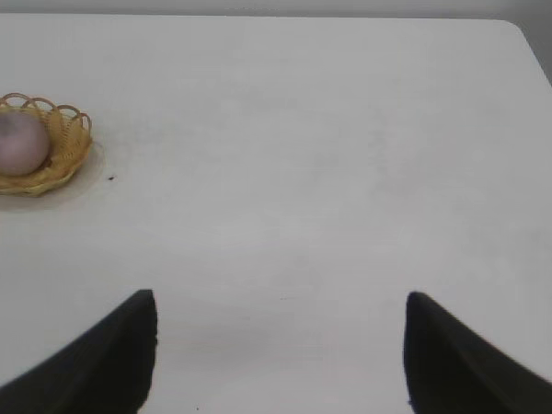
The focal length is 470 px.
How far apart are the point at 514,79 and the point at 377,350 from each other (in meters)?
0.36

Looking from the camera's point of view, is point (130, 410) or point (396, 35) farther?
point (396, 35)

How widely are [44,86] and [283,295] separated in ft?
1.20

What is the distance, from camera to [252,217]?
0.39m

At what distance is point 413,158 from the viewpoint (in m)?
0.43

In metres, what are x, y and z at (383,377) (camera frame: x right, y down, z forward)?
(0.069, 0.109, 0.304)

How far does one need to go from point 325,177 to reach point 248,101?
0.13 m

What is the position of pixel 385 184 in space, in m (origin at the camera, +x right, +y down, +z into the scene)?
(0.096, -0.020, 0.416)

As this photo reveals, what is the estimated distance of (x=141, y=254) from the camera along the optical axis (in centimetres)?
37.4

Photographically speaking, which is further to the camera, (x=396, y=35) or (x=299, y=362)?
(x=396, y=35)

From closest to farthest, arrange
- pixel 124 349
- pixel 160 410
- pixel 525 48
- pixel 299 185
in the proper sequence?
pixel 124 349, pixel 160 410, pixel 299 185, pixel 525 48

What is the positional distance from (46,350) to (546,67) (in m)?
0.65

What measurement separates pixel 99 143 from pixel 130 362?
394 millimetres

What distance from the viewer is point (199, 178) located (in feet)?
1.39

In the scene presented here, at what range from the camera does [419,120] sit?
18.52 inches

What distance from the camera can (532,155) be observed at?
1.432 feet

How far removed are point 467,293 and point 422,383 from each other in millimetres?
259

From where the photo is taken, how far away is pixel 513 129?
0.46m

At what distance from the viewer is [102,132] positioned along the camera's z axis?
467mm

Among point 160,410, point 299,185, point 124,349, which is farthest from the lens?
point 299,185

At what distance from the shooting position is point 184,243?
379 mm

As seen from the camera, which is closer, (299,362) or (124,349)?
(124,349)

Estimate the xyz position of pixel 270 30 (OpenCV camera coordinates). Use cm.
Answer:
(-0.6, -21.8, 58.2)
